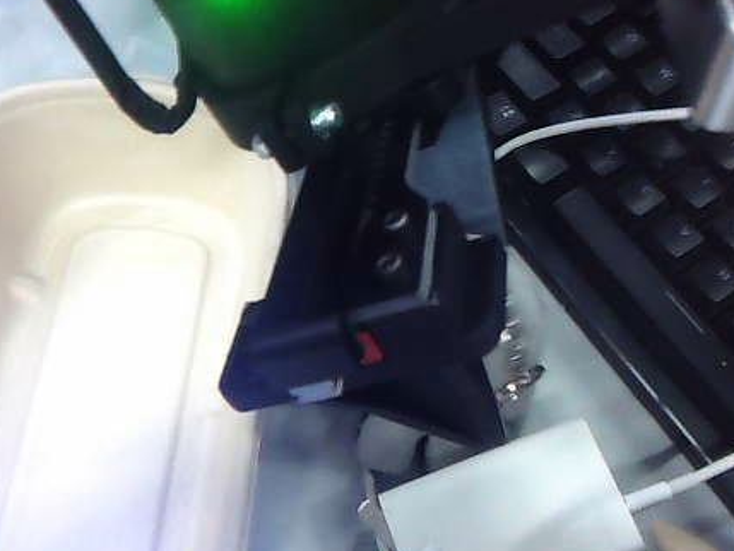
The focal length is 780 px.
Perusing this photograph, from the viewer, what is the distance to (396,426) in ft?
0.808

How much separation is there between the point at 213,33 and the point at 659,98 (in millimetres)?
193

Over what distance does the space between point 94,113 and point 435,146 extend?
14.6 centimetres

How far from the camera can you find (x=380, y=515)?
0.232 m

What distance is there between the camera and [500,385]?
239 mm

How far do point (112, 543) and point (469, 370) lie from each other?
0.444 feet

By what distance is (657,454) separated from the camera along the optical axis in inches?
10.55

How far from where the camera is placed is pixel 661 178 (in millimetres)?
273

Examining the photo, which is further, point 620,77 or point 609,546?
point 620,77

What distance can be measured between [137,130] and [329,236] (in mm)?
151

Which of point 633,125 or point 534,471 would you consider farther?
point 633,125

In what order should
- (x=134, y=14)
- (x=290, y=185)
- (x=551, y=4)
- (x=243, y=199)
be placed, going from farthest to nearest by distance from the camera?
(x=134, y=14) > (x=243, y=199) > (x=290, y=185) > (x=551, y=4)

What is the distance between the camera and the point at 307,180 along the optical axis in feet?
0.526

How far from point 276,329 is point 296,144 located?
0.040m

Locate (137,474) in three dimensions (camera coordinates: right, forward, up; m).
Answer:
(-0.074, 0.255, -0.065)

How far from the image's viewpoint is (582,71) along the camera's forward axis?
0.288m

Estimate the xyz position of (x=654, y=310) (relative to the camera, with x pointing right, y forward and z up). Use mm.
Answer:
(95, 255, -12)

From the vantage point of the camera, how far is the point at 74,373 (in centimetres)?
26.7

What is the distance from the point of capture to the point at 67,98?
0.853ft

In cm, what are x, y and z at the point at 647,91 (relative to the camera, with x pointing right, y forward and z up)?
(10.3, 28.3, 6.7)

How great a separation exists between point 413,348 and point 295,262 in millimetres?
27

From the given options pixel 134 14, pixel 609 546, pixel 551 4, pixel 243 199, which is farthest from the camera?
pixel 134 14
